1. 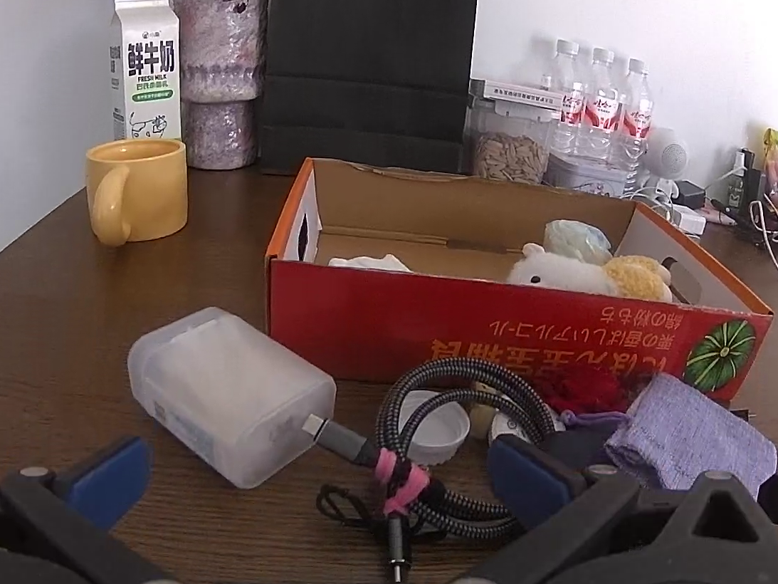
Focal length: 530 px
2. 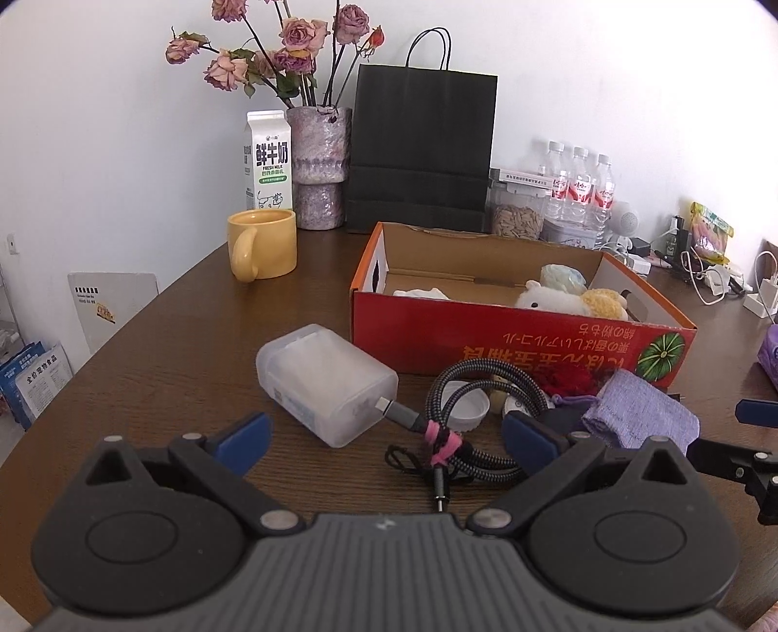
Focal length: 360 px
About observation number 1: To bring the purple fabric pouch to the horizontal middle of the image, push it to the left.
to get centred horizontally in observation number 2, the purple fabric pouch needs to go left.
